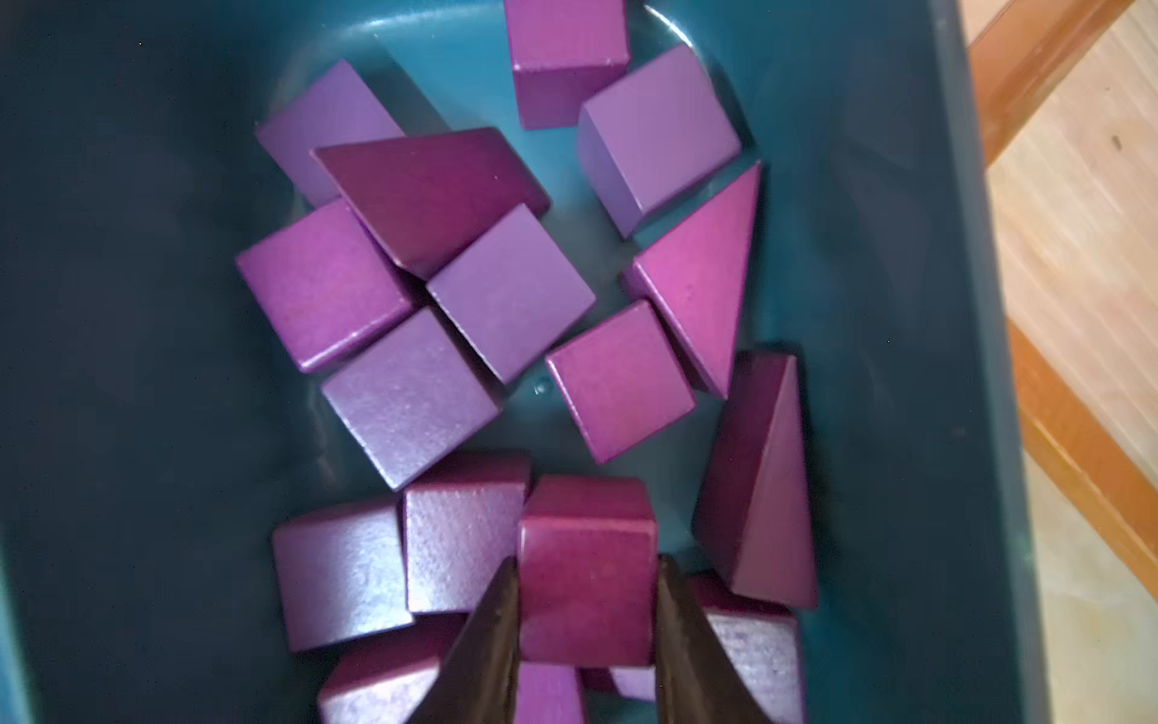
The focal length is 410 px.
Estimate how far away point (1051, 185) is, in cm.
14.5
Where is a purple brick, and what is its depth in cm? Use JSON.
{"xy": [617, 373], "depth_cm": 10.1}
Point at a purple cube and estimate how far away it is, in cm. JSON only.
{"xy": [512, 292], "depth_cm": 9.9}
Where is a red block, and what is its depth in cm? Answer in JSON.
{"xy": [588, 534], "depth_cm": 8.4}
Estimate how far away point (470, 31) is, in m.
0.123
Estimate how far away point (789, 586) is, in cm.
10.9
